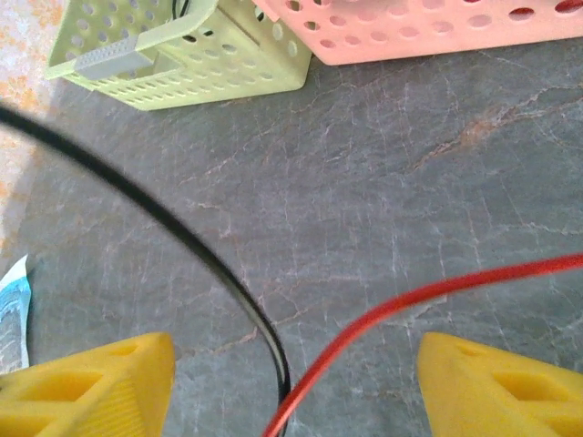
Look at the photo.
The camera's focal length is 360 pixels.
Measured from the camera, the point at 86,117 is 425 millimetres away.
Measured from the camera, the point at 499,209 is 146 millimetres away.
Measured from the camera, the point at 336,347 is 168 millimetres away.
